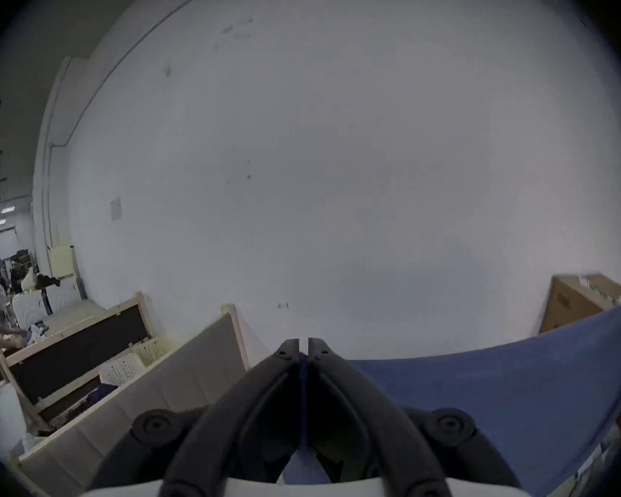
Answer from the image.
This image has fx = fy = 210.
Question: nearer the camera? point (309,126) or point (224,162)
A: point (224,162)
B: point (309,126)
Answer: B

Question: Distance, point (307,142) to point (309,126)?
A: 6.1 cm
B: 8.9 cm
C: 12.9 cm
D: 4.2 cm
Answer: A

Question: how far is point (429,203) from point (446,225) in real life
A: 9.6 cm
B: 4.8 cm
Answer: A

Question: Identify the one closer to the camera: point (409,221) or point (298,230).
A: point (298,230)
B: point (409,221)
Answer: B

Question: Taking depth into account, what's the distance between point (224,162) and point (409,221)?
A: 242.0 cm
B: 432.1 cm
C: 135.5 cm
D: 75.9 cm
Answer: D

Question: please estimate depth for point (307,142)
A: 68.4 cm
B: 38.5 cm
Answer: A

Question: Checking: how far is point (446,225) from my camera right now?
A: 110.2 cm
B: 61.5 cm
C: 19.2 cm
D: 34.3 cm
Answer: B

